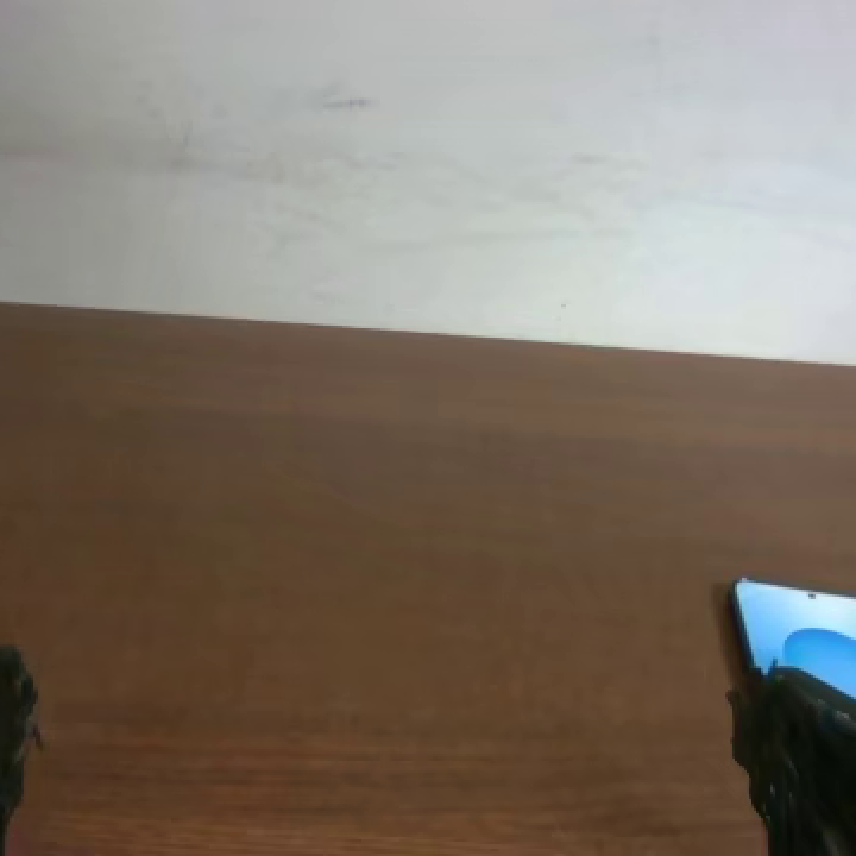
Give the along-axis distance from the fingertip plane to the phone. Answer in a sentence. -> The phone lies ahead of the gripper tips, along the gripper axis, by 20.1 centimeters.
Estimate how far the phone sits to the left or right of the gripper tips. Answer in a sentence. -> Taken left-right from the claw, the phone is located 19.5 centimeters right.
